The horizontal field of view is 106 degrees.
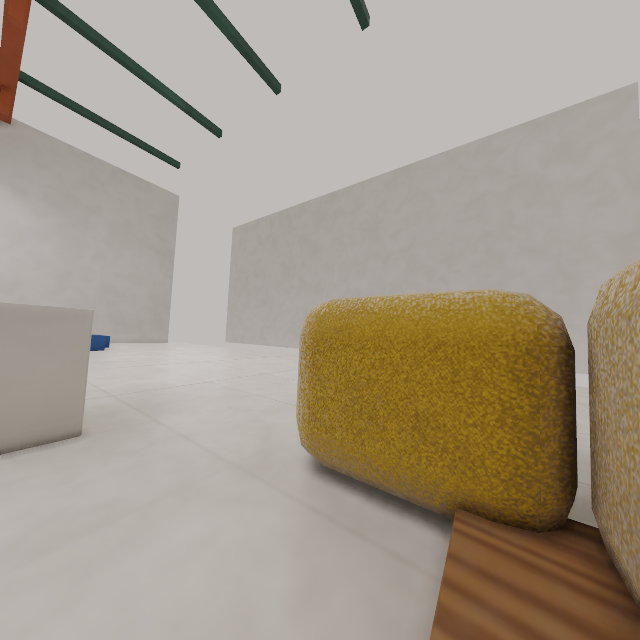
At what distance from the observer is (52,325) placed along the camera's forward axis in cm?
84.8

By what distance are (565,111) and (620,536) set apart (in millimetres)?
6242

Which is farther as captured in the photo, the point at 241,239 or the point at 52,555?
the point at 241,239

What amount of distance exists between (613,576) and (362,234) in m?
6.055

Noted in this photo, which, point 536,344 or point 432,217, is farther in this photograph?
point 432,217

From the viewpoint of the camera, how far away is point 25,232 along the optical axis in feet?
15.338

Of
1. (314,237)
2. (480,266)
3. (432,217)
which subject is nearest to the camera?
(480,266)

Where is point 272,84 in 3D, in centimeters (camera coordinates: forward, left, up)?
(370.8, 73.0, 361.9)

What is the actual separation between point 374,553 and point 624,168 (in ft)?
19.308

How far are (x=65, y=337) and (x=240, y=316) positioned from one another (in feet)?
25.266

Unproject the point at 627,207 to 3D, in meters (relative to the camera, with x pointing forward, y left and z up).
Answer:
(3.448, -4.394, 1.608)

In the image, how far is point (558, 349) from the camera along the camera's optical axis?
17.62 inches

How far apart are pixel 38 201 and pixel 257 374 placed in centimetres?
626.3

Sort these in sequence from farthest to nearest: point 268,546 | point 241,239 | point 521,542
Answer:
1. point 241,239
2. point 268,546
3. point 521,542

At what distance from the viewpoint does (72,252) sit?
520.1 centimetres

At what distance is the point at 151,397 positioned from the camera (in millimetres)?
1450

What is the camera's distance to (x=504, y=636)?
0.280 metres

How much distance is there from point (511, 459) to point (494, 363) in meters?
0.174

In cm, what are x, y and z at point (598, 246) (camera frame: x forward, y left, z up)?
(358.4, -413.6, 109.2)

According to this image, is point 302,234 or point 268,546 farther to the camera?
point 302,234

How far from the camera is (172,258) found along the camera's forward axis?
683.9cm

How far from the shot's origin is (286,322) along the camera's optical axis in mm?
7089

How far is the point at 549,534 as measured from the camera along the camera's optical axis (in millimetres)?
433
